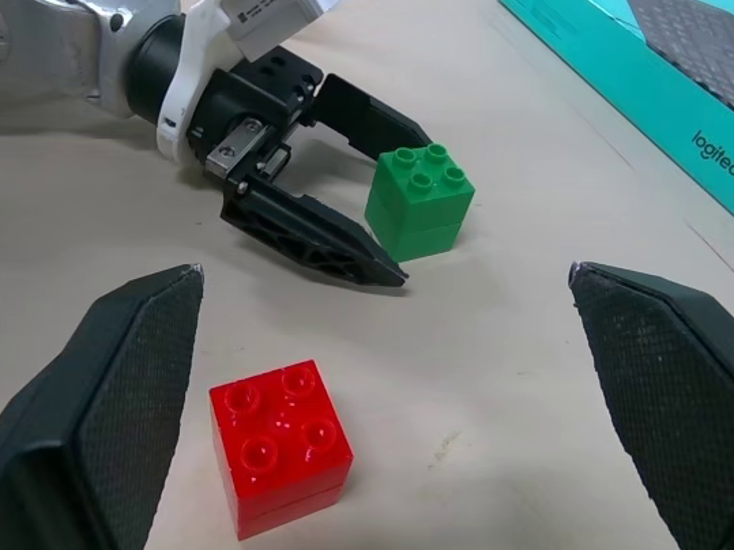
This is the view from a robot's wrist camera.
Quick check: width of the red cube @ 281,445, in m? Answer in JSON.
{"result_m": 0.031}
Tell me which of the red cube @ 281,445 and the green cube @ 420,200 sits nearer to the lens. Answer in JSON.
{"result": "red cube"}
